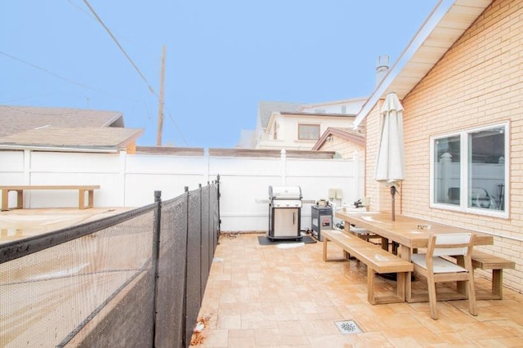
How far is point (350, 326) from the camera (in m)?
2.814
